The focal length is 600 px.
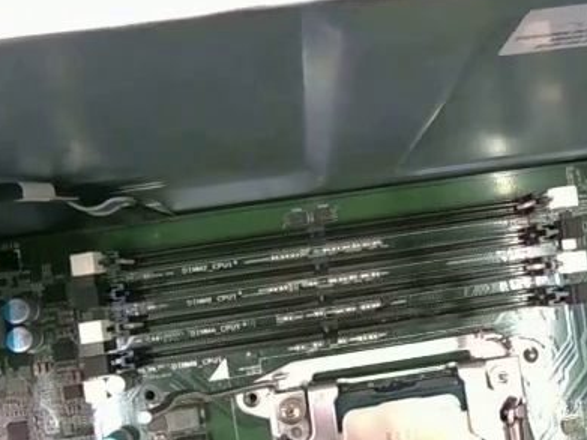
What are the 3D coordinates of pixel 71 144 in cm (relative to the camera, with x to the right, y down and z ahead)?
(-4.5, -1.5, 12.8)

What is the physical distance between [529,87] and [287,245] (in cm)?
9.8

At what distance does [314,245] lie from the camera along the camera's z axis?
0.644 feet

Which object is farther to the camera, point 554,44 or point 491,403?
point 491,403

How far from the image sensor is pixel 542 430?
7.41 inches

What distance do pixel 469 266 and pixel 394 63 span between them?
110 mm

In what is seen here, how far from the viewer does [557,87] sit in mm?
122

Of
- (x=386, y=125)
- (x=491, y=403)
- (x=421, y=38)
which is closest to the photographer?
(x=421, y=38)

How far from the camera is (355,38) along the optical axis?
0.293 feet

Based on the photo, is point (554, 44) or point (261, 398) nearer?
point (554, 44)

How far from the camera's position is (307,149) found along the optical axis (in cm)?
15.1

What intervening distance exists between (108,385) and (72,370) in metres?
0.016

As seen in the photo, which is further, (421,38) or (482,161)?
(482,161)

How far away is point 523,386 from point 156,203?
134mm

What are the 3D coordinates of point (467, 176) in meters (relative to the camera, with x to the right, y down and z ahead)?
(0.058, -0.015, 0.198)

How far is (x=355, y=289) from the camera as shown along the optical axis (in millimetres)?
194

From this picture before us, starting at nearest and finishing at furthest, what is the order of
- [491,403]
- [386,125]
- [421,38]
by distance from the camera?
[421,38]
[386,125]
[491,403]

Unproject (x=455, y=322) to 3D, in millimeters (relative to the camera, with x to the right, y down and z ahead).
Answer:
(54, 34, 192)

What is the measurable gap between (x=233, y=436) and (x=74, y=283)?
69mm

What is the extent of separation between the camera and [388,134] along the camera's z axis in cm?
14.3

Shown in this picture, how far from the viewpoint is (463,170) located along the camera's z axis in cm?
19.5

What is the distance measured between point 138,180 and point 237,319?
0.180 feet

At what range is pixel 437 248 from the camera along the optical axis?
0.195 m
